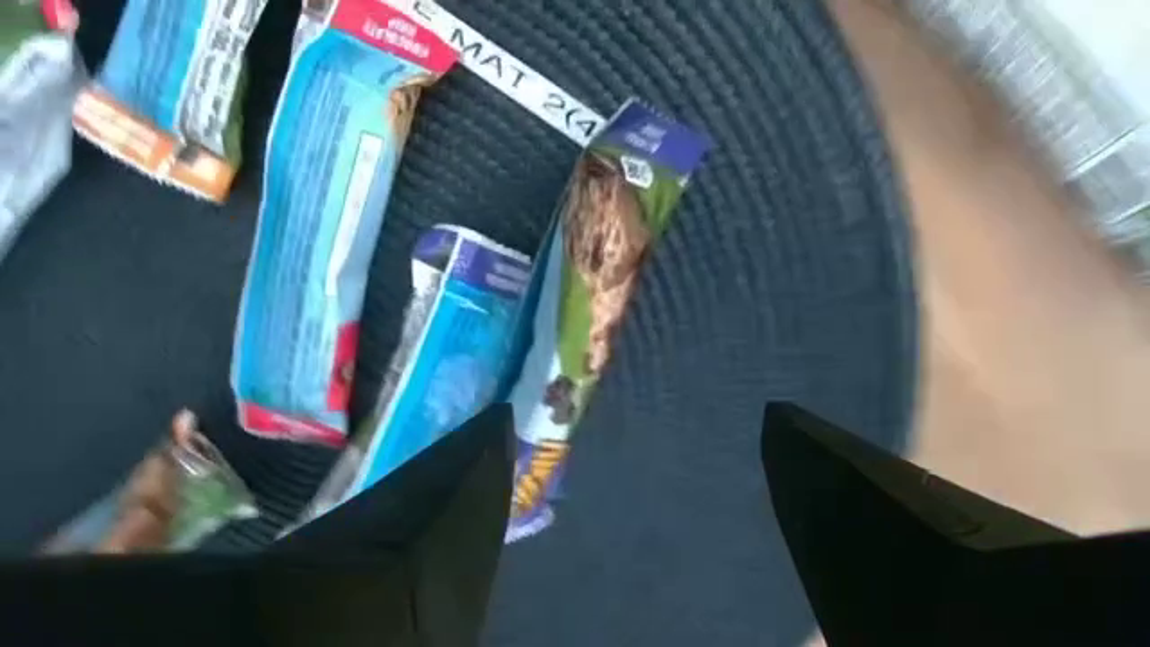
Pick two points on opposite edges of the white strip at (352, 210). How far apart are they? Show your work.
Real span ≈ 4.7 cm
Edges: (328, 295), (374, 135)
Span in the image = √((374 − 328)² + (295 − 135)²) = 166 px
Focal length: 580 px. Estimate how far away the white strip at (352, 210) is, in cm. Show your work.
Depth = focal length × real span ÷ span in the image = 580 × 4.7 ÷ 166 = 16.4 cm
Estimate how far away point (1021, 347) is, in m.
0.166
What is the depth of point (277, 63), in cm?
15.6
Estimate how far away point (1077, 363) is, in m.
0.166
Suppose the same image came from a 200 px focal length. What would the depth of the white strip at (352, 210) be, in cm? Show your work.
Depth = focal length × real span ÷ span in the image = 200 × 4.7 ÷ 166 = 5.7 cm
